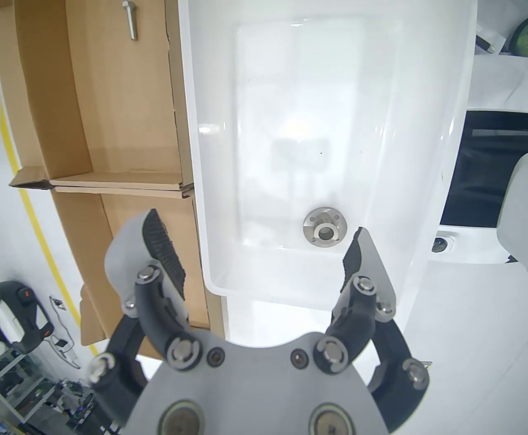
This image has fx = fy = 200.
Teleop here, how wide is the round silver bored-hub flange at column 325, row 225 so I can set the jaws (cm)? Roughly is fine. roughly 5 centimeters
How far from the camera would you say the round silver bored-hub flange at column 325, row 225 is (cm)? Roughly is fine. roughly 24 centimeters
